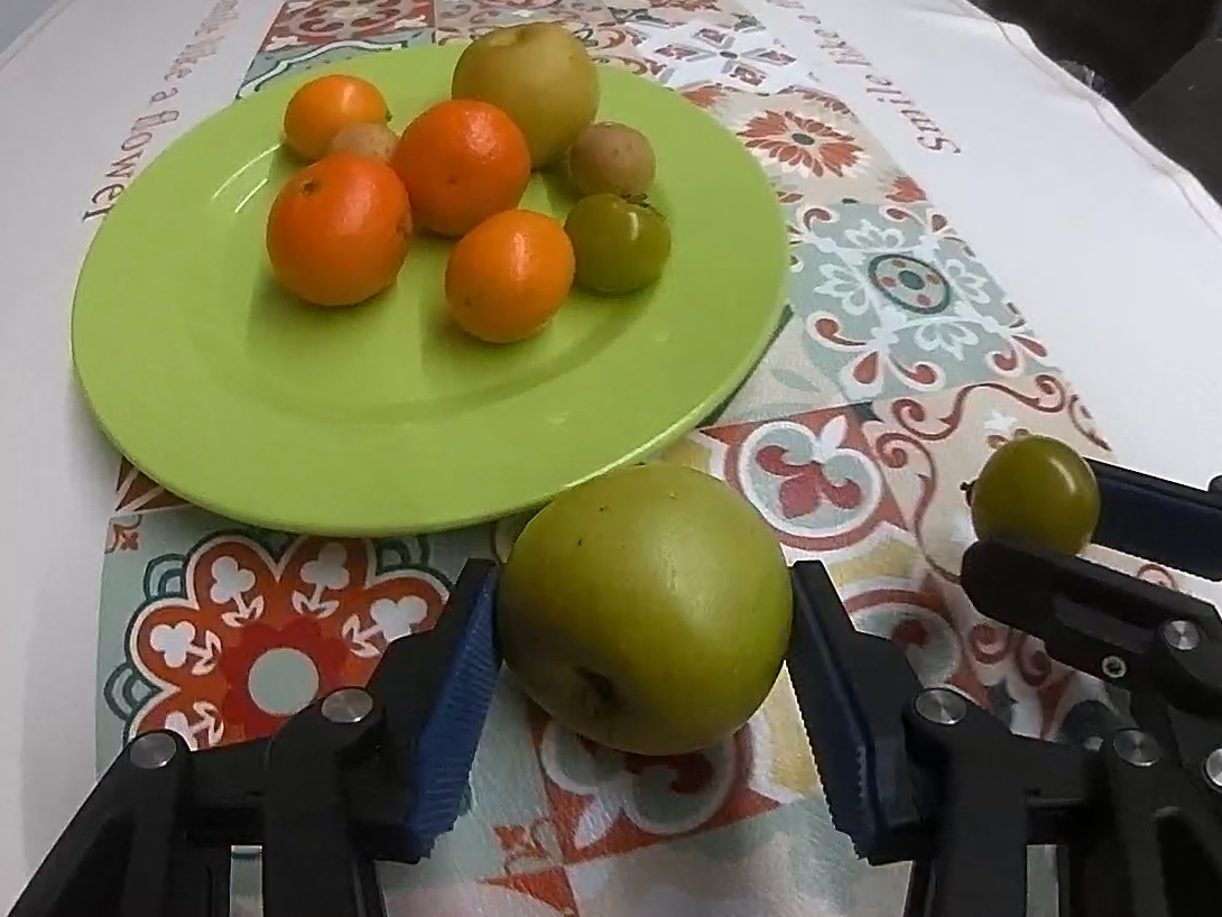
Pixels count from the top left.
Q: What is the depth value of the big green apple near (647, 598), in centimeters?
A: The depth of the big green apple near (647, 598) is 9.1cm.
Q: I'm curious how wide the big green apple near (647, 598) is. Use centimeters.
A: To fit around the big green apple near (647, 598), the fingers should spread 4.4cm.
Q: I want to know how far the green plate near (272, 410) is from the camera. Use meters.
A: The green plate near (272, 410) sits 0.146m from the camera.
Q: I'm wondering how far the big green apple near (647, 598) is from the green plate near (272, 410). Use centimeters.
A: The 3D distance between the green plate near (272, 410) and the big green apple near (647, 598) comes to 10.6cm.
